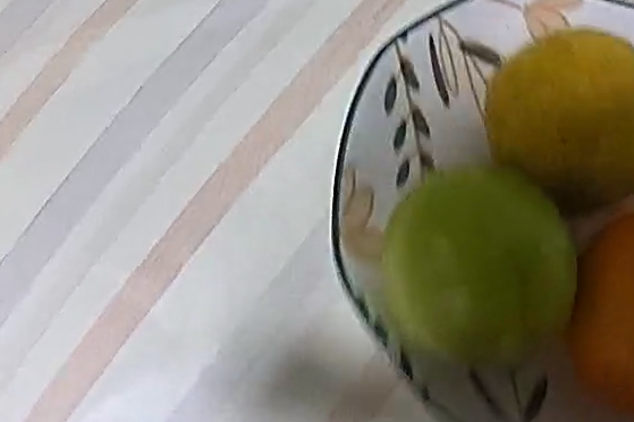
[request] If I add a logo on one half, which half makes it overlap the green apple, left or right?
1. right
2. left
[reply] 1.
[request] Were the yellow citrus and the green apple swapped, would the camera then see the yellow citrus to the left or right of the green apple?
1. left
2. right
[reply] 1.
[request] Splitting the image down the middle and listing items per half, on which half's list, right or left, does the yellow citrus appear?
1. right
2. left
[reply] 1.
